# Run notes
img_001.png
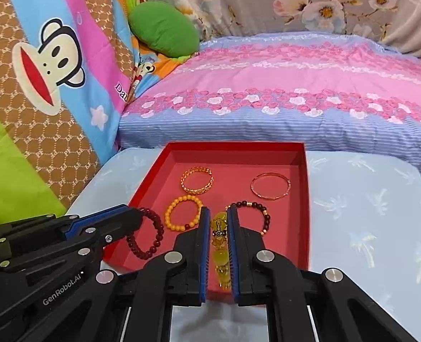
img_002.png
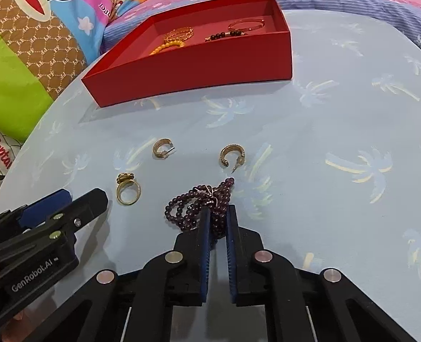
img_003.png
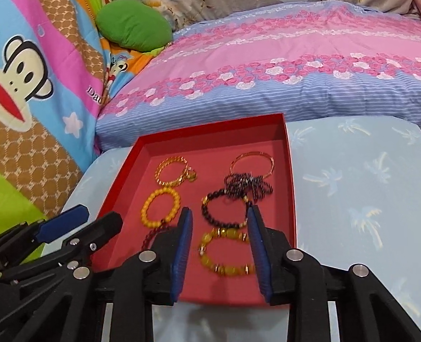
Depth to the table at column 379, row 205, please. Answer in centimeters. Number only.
19.6

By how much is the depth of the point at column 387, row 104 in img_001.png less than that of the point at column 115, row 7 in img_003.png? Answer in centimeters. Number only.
28.5

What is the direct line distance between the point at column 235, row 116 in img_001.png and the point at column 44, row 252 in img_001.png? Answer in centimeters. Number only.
41.7

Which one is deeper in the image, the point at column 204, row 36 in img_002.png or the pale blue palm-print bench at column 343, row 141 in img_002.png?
point at column 204, row 36 in img_002.png

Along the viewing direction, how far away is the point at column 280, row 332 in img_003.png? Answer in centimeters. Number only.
15.6

